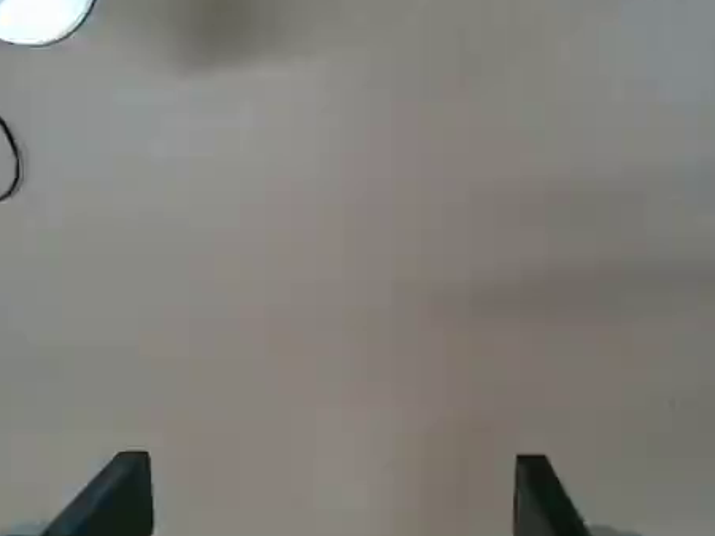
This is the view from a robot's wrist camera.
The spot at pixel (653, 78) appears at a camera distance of 57 cm.
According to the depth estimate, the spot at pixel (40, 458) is 68 cm from the camera.
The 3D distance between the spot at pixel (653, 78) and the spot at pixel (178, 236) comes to 48 cm.
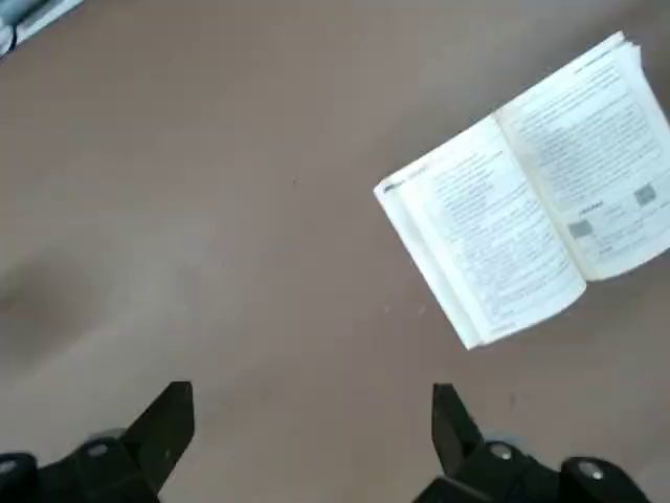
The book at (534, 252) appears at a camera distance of 47 cm.
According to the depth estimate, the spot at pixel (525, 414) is 53 cm from the camera.
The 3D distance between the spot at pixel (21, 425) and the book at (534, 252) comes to 69 cm.
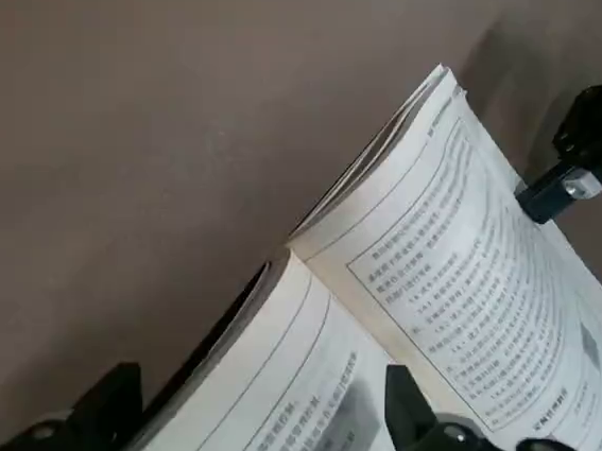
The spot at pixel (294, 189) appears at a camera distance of 19 cm.
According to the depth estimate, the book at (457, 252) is 19 cm from the camera.
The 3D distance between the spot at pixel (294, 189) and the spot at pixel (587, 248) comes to 25 cm.
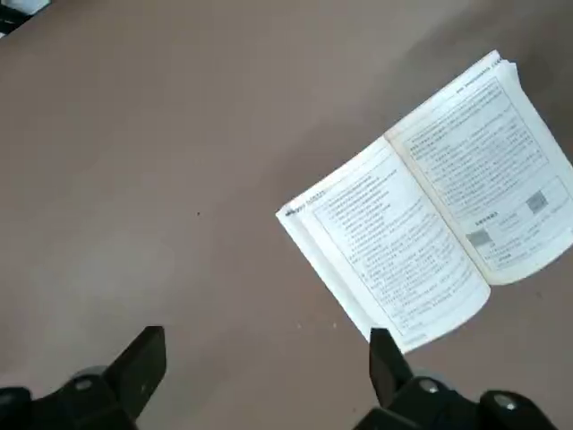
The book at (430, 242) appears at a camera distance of 41 cm.
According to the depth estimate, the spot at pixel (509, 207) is 40 cm from the camera.
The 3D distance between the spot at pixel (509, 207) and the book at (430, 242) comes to 10 cm.
